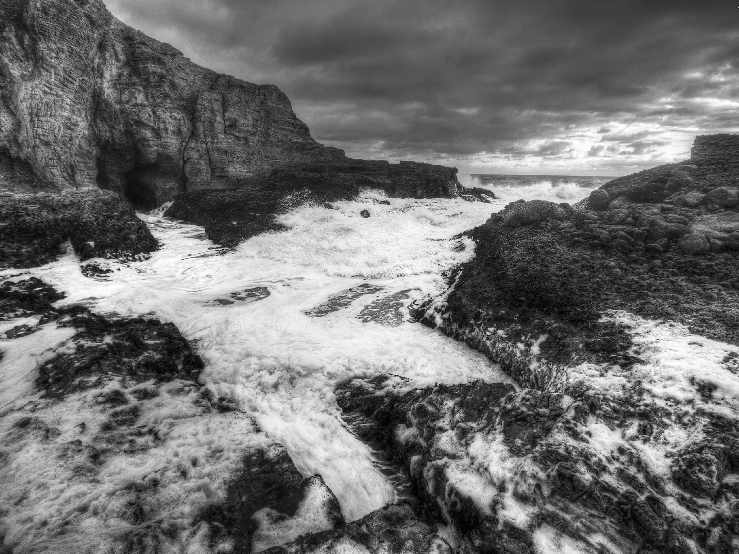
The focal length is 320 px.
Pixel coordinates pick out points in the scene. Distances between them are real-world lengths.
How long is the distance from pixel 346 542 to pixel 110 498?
6.80 ft

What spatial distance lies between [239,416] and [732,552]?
14.9 ft

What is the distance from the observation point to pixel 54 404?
399 centimetres

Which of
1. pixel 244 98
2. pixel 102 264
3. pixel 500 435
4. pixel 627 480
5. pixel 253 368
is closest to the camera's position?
pixel 627 480

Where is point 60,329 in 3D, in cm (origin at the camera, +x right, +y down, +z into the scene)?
(-544, 92, 583)

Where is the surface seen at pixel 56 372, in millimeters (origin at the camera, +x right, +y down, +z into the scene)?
(-4302, 1321, 4552)

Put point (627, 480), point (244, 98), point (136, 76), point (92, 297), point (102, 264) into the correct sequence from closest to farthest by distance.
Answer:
point (627, 480)
point (92, 297)
point (102, 264)
point (136, 76)
point (244, 98)

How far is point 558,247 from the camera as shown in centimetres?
730

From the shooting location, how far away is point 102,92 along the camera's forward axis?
15749 millimetres

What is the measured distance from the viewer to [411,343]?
6.27 m

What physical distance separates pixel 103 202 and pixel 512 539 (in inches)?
621

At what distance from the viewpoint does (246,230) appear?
49.3ft

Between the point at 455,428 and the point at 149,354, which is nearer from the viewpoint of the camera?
the point at 455,428

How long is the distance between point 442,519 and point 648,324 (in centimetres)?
402

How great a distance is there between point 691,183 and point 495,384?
29.1ft

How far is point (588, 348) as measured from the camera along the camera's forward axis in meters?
4.46

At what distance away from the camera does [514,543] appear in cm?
241

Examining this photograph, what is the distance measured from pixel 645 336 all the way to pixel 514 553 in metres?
3.56

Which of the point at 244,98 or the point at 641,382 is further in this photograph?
the point at 244,98

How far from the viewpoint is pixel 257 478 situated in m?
3.08

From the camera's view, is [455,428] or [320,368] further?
[320,368]

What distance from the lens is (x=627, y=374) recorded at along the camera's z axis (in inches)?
148

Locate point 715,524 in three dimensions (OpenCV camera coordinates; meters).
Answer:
(2.51, 1.79, 2.20)
